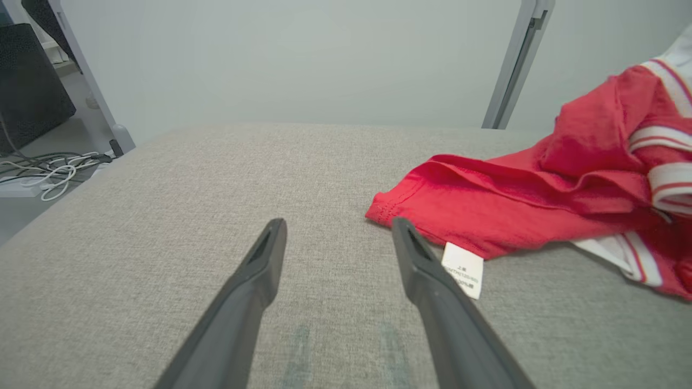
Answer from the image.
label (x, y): (464, 268)
